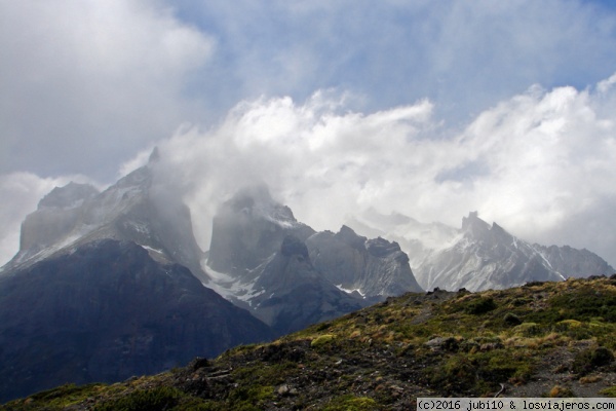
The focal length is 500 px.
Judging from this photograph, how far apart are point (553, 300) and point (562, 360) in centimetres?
2000

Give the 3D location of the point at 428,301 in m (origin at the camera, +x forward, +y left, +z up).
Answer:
(61.94, -14.99, -11.93)

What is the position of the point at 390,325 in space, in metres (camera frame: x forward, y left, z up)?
(48.56, -8.05, -11.65)

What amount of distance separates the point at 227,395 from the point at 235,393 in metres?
0.66

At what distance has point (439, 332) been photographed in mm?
40062

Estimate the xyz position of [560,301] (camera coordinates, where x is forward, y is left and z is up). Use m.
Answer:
(44.69, -22.60, -8.61)

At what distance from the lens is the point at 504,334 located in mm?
35906

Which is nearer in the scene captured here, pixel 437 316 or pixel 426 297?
pixel 437 316

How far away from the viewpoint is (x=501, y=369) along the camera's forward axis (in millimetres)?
26844

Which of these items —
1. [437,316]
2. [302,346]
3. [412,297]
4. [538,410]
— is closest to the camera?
[538,410]

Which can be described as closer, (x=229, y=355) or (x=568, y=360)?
(x=568, y=360)

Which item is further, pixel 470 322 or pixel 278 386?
pixel 470 322

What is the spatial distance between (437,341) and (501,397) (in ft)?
37.5

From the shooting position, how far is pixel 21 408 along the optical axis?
39031mm

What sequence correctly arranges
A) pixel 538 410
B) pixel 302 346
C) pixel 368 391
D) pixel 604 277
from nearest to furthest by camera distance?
pixel 538 410
pixel 368 391
pixel 302 346
pixel 604 277

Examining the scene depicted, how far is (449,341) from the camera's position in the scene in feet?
111

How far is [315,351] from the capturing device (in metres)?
36.7

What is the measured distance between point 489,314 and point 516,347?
15.2m

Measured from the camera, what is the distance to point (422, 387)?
26594mm

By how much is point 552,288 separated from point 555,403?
3505 cm

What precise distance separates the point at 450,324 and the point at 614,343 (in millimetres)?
16435

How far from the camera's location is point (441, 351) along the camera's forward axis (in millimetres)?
32500

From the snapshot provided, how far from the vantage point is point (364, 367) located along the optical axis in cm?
3150
